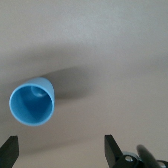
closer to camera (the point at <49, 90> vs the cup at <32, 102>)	the point at <49, 90>
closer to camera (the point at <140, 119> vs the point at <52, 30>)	the point at <52, 30>
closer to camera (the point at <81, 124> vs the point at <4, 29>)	the point at <4, 29>
